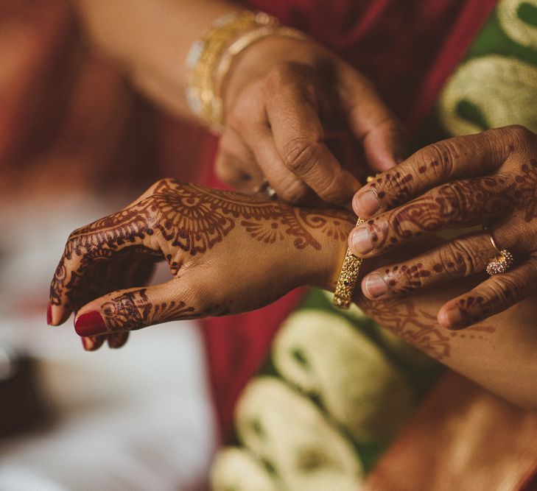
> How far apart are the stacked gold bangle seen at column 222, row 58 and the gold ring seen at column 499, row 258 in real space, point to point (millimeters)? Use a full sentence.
The 3D distance between the stacked gold bangle seen at column 222, row 58 and the gold ring seen at column 499, row 258 comes to 213 mm.
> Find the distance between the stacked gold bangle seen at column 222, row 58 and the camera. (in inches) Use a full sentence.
The distance between the lens and the stacked gold bangle seen at column 222, row 58 is 18 in.
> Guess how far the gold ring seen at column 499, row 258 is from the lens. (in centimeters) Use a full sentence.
The z-distance from the camera to the gold ring seen at column 499, row 258 is 32 cm.
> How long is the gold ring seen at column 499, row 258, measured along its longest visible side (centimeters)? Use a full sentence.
The estimate for the length of the gold ring seen at column 499, row 258 is 2 cm.
